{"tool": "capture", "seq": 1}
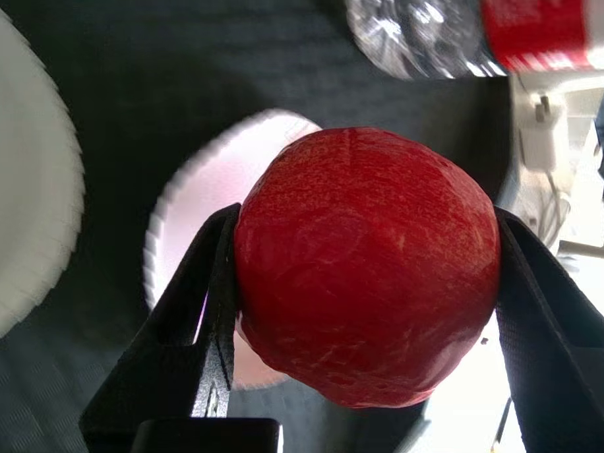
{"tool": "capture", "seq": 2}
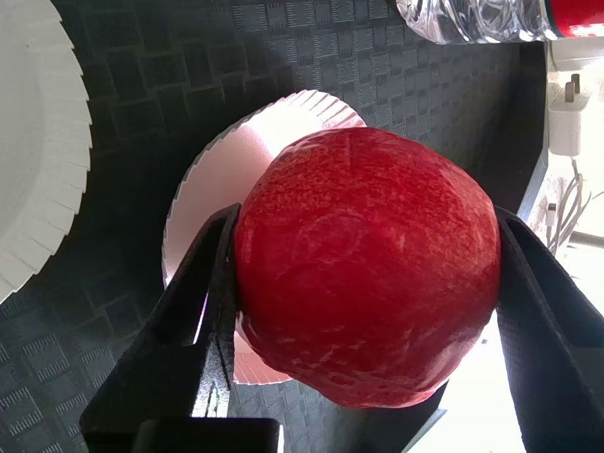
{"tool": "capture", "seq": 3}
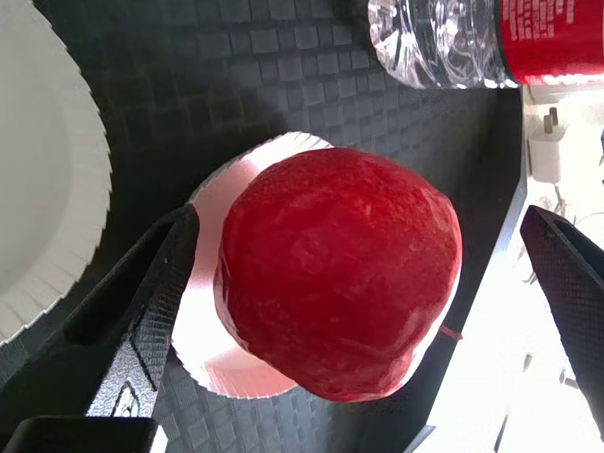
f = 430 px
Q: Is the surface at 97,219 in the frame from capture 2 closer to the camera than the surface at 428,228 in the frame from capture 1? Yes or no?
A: no
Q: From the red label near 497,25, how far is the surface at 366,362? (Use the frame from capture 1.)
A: about 5.0 inches
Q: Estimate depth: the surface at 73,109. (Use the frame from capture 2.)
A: about 3.8 inches
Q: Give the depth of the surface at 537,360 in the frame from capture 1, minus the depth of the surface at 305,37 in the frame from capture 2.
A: -2.7 inches
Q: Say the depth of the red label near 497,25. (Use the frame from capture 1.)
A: about 5.7 inches
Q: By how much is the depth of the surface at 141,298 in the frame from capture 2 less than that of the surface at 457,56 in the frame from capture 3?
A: 1.4 inches
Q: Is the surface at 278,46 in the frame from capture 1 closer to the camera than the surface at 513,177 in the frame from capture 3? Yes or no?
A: yes
